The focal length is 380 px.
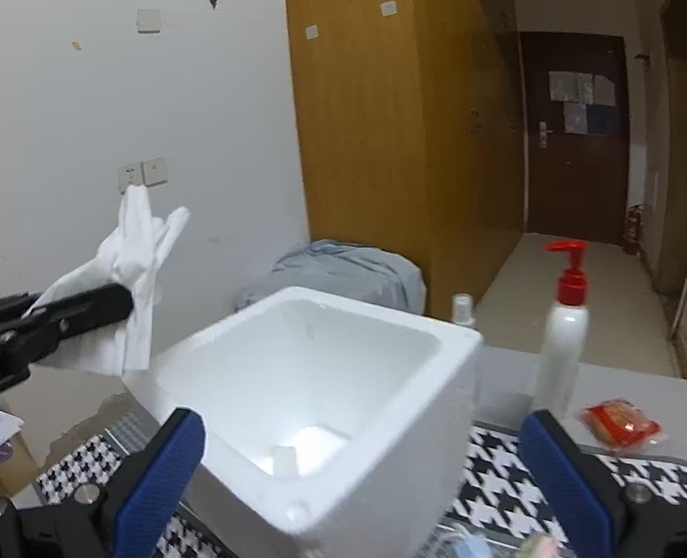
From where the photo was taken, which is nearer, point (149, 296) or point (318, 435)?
point (149, 296)

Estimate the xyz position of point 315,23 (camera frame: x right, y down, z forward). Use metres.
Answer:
(-0.129, -1.077, 1.338)

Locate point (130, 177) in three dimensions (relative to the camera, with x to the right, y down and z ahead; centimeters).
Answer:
(-66.1, -32.1, 101.7)

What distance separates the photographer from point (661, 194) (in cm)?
202.2

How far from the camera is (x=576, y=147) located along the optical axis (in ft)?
9.709

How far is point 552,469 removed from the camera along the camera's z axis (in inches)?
3.10

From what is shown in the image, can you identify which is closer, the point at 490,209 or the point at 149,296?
the point at 149,296

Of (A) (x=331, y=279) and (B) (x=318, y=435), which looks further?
(A) (x=331, y=279)

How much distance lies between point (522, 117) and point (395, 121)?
97.86 inches

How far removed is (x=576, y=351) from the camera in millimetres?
273

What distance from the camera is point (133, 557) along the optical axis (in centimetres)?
5.7

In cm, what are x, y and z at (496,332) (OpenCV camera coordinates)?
(82.3, 27.9, 191.5)

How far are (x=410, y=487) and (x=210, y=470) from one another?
107mm

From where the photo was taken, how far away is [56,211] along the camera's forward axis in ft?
2.733

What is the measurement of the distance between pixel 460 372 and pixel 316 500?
0.115 metres

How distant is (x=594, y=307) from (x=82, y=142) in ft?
8.670

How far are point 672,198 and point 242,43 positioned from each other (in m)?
2.666

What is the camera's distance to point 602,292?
2180mm

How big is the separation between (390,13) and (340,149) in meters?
0.606

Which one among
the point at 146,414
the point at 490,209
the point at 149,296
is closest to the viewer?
the point at 149,296

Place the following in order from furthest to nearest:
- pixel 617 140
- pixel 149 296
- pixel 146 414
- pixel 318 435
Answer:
pixel 617 140 → pixel 318 435 → pixel 146 414 → pixel 149 296

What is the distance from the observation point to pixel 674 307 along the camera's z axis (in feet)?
5.895

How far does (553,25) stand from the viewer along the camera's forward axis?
102.06 inches
